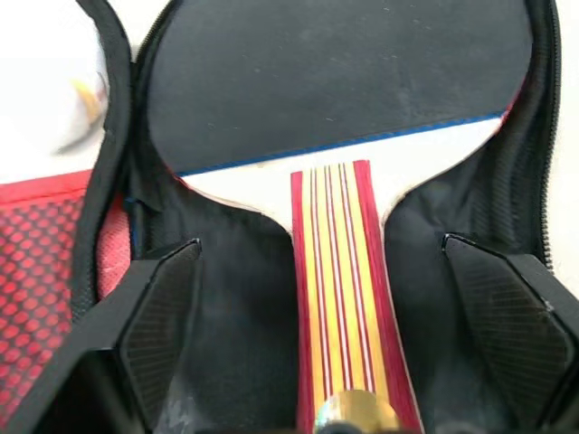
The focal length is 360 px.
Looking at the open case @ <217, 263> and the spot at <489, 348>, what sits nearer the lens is the spot at <489, 348>.
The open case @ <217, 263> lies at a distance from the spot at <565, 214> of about 11.7 cm.
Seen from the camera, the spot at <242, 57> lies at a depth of 14.1 cm.
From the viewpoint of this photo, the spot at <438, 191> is 11.4 cm away.
